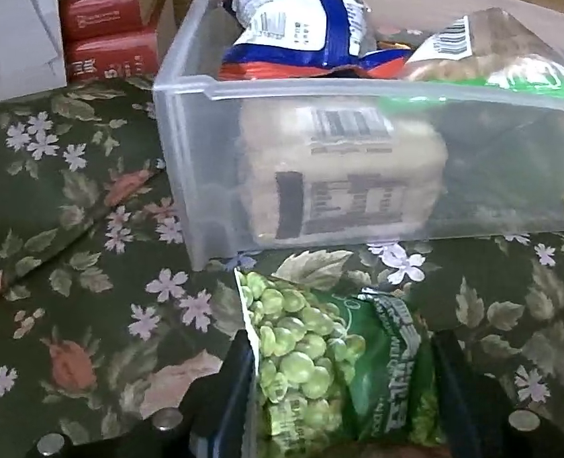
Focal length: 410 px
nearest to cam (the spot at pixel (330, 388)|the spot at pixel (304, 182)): The spot at pixel (330, 388).
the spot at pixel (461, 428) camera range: 0.070m.
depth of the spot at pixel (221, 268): 0.154m.
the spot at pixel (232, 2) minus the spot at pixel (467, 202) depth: 0.052m.
